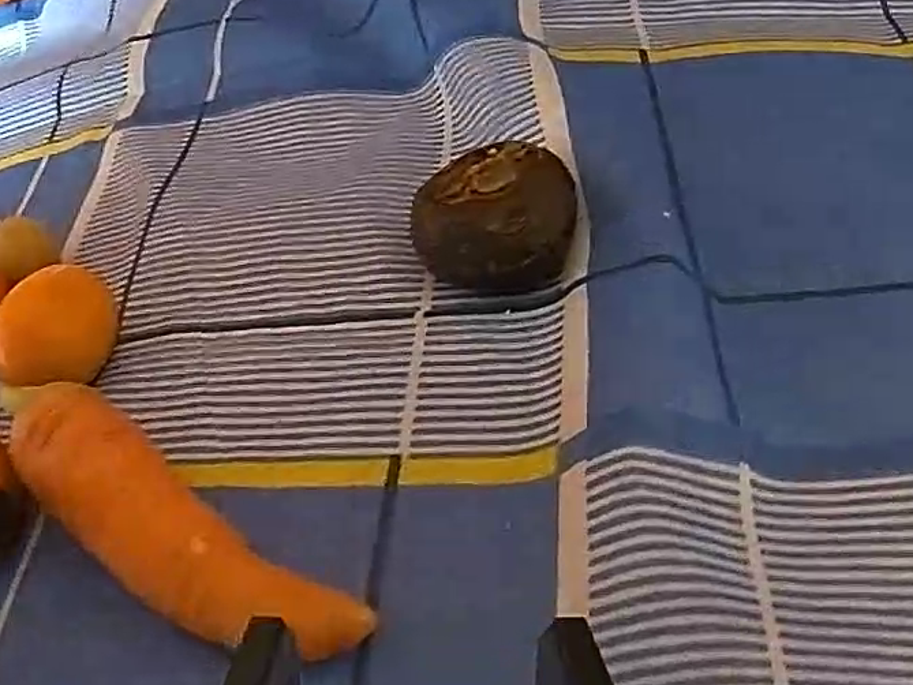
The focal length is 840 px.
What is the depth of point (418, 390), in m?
0.20
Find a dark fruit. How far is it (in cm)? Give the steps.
Pixel: (497, 219)
Edges: (410, 218), (577, 218)
Size in pixels = 577 − 410 = 167 px
Real size ≈ 4.2 cm
Distance from the camera = focal length × real size / size in pixels = 840 × 4.2 / 167 = 21.1 cm
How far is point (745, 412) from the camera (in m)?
0.17
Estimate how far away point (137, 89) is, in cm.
31.2
